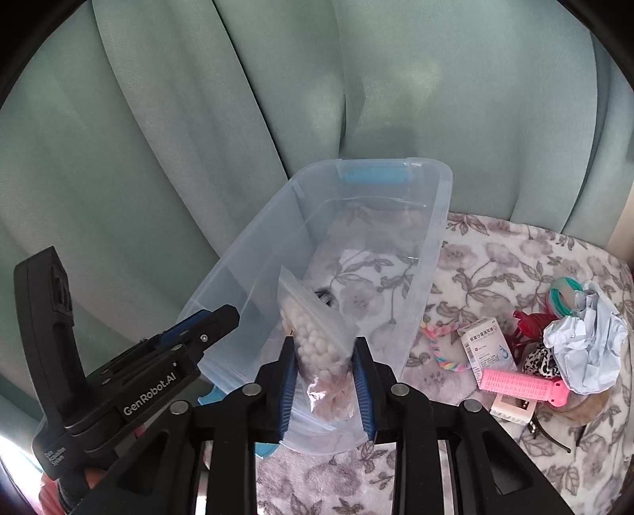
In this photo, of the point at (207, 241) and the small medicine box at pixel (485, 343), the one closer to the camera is the small medicine box at pixel (485, 343).
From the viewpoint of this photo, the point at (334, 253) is 0.426 metres away.
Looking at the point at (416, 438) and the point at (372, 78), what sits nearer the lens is the point at (416, 438).
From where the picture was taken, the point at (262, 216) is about 0.280 metres away.
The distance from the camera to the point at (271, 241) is 0.300 metres.
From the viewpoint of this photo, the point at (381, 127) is 0.279 metres away.
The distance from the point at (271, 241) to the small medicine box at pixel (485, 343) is 0.282 metres.
